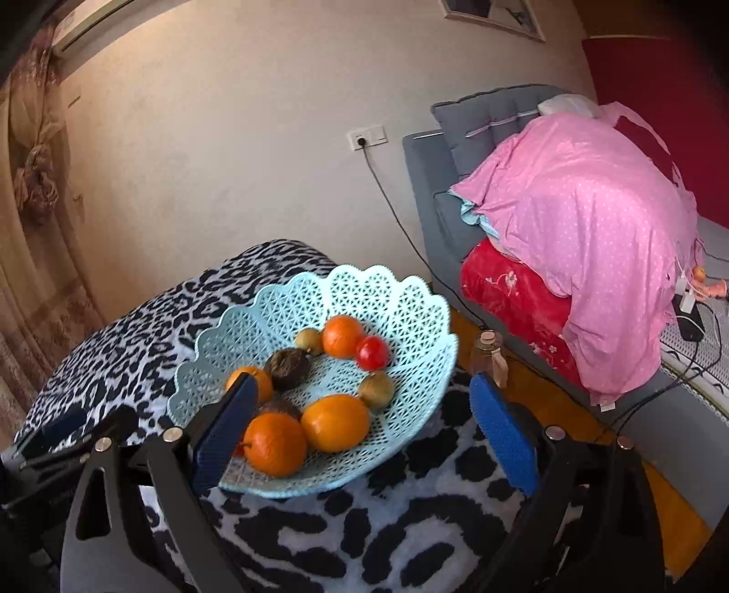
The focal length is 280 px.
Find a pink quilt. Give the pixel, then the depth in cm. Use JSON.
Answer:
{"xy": [592, 228], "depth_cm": 53.0}

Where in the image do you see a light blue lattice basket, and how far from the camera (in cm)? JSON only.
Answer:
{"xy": [401, 310], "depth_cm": 23.5}

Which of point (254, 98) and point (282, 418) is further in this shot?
point (254, 98)

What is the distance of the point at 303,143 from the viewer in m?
1.061

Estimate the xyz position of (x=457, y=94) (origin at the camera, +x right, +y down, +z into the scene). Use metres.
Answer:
(0.529, -1.125, 1.174)

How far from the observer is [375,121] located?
3.672 feet

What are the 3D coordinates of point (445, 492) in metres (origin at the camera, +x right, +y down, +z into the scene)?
(0.046, 0.106, 0.123)

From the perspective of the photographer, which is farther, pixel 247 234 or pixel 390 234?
pixel 390 234

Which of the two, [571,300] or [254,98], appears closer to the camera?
[571,300]

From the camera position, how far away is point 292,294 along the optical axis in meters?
0.280

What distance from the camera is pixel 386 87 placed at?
1.062 metres

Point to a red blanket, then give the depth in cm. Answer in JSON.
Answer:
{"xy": [515, 297], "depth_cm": 90.1}

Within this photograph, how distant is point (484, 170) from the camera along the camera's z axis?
1.027m

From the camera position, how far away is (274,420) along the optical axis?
142 millimetres

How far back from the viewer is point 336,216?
1.228m

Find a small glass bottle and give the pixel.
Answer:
[488,356]

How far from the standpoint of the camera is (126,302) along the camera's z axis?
3.294 ft

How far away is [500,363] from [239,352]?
2.908 ft

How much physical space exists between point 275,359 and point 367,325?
89 millimetres

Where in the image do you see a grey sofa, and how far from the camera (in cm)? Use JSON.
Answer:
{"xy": [438, 183], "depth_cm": 117.9}

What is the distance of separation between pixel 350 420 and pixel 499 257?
40.18 inches

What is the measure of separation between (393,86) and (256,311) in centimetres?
134.4

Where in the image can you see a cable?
[392, 210]
